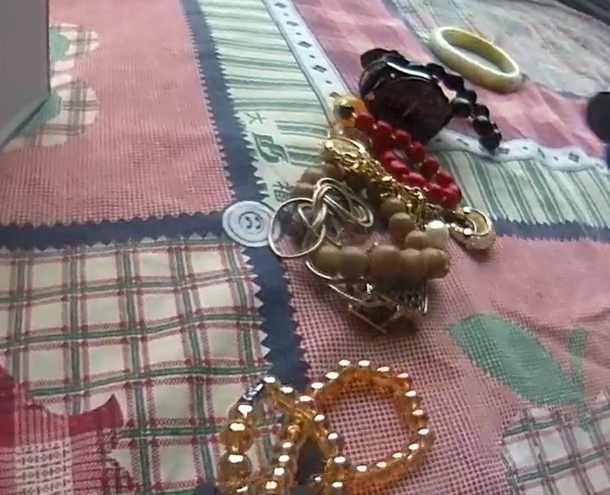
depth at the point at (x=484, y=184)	28 centimetres.
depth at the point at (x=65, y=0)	31 centimetres.
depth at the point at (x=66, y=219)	19 centimetres.
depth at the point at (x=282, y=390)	16 centimetres.
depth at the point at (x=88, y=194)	20 centimetres.
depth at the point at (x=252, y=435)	14 centimetres.
